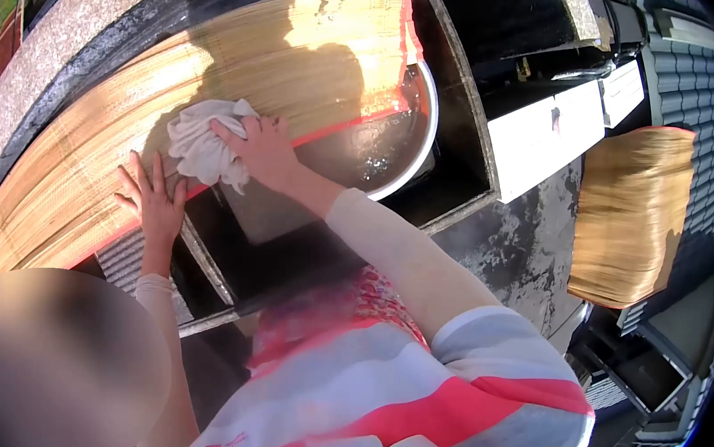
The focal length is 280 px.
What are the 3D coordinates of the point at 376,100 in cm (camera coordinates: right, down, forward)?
(4.2, -24.7, 51.6)

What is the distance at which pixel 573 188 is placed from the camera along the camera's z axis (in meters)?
1.580

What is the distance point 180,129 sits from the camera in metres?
0.338

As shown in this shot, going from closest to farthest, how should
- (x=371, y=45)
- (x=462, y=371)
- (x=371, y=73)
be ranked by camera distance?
(x=462, y=371)
(x=371, y=45)
(x=371, y=73)

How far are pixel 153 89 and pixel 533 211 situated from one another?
6.243ft

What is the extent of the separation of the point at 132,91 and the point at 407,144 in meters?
0.530

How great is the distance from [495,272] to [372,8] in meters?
1.641

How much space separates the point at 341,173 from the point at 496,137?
45.3 cm

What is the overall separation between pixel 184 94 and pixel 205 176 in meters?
0.142

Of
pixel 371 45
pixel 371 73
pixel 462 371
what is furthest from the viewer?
pixel 371 73

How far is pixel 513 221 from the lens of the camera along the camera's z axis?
4.845ft

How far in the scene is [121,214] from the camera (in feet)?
1.167

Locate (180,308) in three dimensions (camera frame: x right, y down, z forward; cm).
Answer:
(-36.4, 18.5, 47.0)

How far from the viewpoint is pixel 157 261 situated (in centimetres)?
34.9

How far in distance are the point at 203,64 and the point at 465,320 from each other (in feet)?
1.558

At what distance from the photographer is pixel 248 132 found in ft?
1.249

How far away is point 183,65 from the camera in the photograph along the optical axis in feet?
0.994

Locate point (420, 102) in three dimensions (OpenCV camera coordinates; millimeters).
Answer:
(140, -253, 535)

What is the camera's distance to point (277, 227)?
0.610 metres

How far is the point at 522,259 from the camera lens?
163.2 cm

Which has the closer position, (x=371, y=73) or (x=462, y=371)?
(x=462, y=371)
